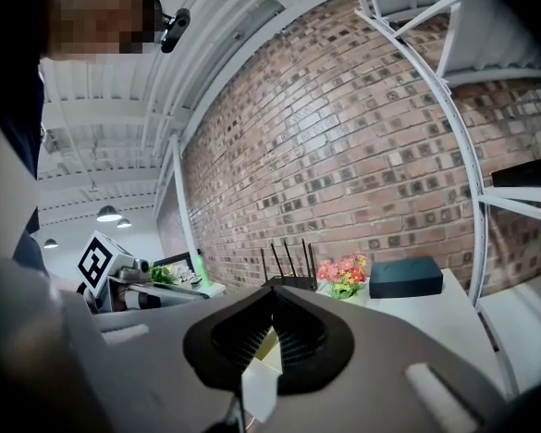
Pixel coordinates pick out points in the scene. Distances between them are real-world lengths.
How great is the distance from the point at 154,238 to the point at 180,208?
3.455 metres

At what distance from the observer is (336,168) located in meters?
0.533

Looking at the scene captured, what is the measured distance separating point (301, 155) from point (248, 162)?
37.6cm

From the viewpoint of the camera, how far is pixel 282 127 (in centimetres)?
66.6

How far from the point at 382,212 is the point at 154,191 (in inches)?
186.35

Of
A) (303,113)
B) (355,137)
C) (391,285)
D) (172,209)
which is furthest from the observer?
(172,209)

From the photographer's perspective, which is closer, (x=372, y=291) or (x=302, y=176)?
(x=372, y=291)

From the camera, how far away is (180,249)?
7.713 ft

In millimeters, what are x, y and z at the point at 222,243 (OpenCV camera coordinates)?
(-439, 247, 1231)

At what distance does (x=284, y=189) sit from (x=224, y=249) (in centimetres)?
83.2

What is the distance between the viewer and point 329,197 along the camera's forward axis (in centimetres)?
57.1

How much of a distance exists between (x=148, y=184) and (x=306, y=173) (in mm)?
4058

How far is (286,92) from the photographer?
0.610 meters

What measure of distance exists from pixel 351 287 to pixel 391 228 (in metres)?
0.294

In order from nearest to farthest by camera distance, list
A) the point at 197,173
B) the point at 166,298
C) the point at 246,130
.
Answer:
the point at 166,298
the point at 246,130
the point at 197,173

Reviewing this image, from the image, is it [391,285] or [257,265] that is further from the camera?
[257,265]

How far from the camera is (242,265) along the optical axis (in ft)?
3.512

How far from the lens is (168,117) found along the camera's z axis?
1.204 m

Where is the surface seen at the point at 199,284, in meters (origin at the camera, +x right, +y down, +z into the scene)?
(-0.532, 0.500, 0.920)

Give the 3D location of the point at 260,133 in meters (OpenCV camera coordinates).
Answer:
(-0.064, -0.493, 0.767)

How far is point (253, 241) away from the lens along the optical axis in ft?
3.077

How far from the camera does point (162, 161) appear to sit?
7.646ft

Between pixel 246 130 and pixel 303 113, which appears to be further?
pixel 246 130
